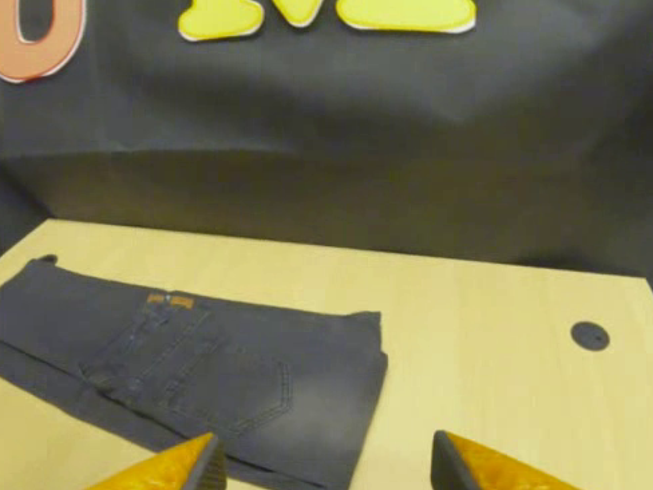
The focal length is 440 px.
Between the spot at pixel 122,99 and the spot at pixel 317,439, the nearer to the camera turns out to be the spot at pixel 317,439.
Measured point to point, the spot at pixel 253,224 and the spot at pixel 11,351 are forty-three centimetres apart.
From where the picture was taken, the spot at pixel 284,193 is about sixty centimetres away.
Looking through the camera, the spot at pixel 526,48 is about thirty-nine centimetres away.
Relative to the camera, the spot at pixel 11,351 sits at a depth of forty-five centimetres.
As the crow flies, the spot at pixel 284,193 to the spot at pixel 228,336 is twenty-six centimetres.
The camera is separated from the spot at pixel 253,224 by sixty-six centimetres.
